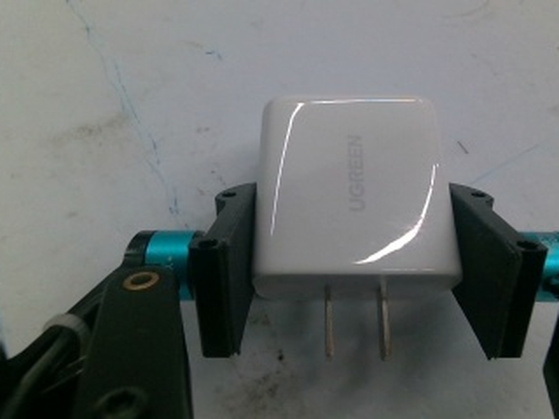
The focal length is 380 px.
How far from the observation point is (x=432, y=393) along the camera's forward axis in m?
0.09

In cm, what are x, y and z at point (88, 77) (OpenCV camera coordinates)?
(-6.9, -4.8, 14.5)

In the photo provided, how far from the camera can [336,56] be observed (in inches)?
5.58

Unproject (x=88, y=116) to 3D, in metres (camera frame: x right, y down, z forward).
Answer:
(-0.065, -0.032, 0.137)

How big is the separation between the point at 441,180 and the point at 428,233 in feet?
0.04

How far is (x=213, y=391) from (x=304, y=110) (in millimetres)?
73

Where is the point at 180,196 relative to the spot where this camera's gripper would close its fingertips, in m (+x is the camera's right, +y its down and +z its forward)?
(-0.051, -0.012, 0.009)

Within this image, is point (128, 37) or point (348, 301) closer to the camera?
point (348, 301)

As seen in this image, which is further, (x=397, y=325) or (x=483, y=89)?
(x=483, y=89)

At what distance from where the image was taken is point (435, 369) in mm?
94

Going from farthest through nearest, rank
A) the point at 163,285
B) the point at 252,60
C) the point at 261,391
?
the point at 252,60 → the point at 261,391 → the point at 163,285

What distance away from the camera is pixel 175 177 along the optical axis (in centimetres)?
12.4

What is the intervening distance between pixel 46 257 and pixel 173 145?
4.9 centimetres

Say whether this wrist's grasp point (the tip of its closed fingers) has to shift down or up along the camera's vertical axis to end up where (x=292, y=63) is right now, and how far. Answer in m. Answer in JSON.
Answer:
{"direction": "up", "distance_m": 0.062}

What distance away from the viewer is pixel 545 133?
0.397 feet

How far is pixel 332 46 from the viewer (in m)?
0.14

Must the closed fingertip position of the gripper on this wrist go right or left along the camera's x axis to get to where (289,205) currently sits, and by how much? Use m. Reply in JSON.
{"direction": "left", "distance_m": 0.019}

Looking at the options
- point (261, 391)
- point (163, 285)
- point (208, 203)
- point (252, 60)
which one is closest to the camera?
point (163, 285)

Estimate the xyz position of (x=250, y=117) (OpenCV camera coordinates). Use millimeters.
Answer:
(-10, -32, 132)

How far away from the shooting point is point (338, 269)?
2.82 inches

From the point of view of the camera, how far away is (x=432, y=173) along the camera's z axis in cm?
7.7

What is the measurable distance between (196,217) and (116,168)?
3.3cm

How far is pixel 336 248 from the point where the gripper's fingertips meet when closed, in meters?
0.04

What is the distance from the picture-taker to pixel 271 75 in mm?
140

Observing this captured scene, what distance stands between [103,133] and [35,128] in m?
0.02

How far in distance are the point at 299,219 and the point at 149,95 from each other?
9.1 centimetres

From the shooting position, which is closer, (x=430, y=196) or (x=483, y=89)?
(x=430, y=196)
